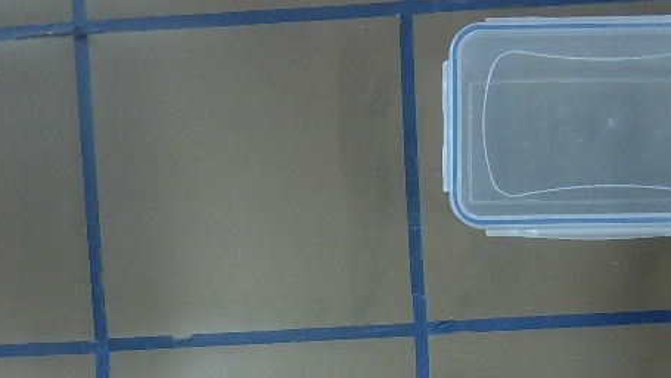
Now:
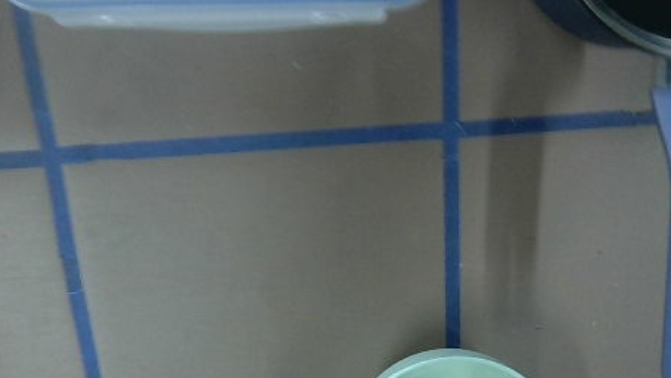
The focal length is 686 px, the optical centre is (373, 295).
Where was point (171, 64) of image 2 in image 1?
[520, 262]
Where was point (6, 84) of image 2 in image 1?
[396, 275]
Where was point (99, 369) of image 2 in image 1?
out of view
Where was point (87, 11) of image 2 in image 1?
[514, 226]
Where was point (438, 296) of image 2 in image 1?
out of view
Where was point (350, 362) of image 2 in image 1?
out of view
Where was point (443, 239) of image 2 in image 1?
out of view
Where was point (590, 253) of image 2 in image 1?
out of view
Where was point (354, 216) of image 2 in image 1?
out of view
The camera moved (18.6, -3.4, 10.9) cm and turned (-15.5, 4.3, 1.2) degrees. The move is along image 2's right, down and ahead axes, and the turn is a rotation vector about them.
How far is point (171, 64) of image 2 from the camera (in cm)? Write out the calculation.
In image 1: (520, 262)
Lens distortion: small
Without the rotation = (520, 262) rotated by (15.5, -4.3, -1.2) degrees = (470, 68)
Parallax in x = 470 - 171 = 299 px
Pixels from centre = 470 - 373 = 97 px
Depth = (focal length × move right - pixels from centre × move ahead) / parallax = (686 × 18.6 - 97 × 10.9) / 299 = (12759.6 - 1057.3) / 299 = 11702.3 / 299 = 39.1 cm
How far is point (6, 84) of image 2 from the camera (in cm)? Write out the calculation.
In image 1: (396, 275)
Lens distortion: small
Without the rotation = (396, 275) rotated by (15.5, -4.3, -1.2) degrees = (342, 83)
Parallax in x = 342 - 6 = 336 px
Pixels from centre = 342 - 373 = -31 px
Depth = (focal length × move right - pixels from centre × move ahead) / parallax = (686 × 18.6 - (-31) × 10.9) / 336 = (12759.6 - (-337.9)) / 336 = 13097.5 / 336 = 39.0 cm
